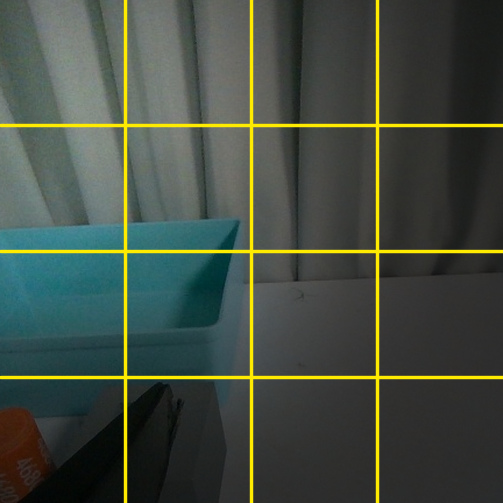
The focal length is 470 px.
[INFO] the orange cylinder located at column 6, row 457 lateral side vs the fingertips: left
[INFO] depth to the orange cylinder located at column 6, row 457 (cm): 31.8
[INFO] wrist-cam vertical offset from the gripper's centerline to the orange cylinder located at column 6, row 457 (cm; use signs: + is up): -19.4
